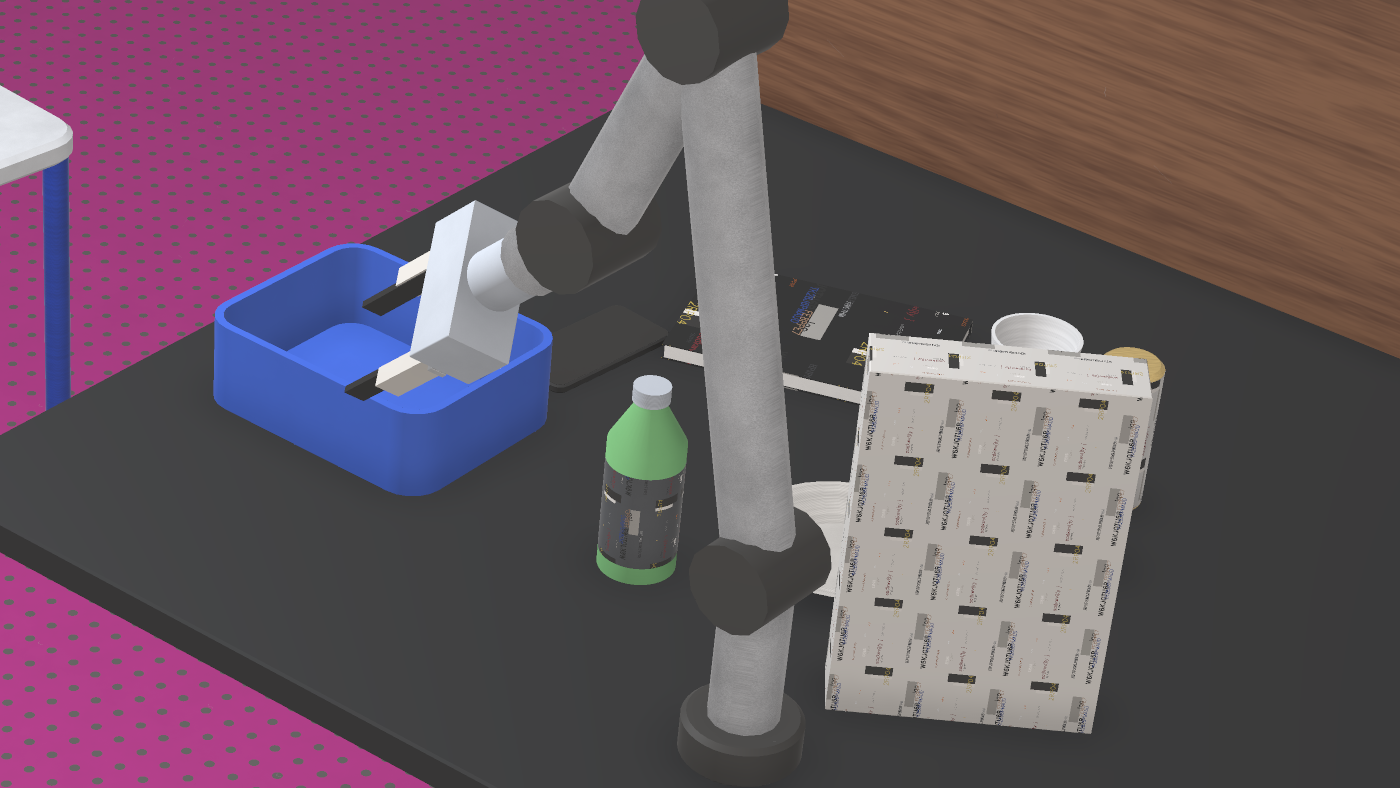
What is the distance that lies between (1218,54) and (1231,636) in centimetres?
63.5

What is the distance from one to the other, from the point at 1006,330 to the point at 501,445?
0.453 m

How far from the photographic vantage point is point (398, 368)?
8.279 ft

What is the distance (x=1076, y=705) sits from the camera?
255.3 centimetres

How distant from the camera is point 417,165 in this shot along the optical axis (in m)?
4.631

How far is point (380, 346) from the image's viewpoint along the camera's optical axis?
2.951 m

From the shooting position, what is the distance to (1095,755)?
2545 mm

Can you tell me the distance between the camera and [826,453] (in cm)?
287.2

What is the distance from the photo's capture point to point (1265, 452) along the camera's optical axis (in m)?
2.936

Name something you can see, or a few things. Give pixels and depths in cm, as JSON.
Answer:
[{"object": "bin", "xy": [353, 348], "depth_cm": 294.4}, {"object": "box", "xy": [985, 532], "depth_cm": 247.6}]

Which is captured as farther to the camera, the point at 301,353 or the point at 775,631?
the point at 301,353

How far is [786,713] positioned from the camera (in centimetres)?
249.7

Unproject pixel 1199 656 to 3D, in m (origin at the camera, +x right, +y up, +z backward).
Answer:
(0.390, -0.205, -2.667)

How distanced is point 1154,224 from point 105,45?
211.6cm

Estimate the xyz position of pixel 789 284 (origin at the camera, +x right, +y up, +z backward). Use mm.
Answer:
(81, 99, -3083)

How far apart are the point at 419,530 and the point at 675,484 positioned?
0.724 feet

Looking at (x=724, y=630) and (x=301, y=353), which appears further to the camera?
(x=301, y=353)

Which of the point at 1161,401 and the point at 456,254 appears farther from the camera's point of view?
the point at 1161,401
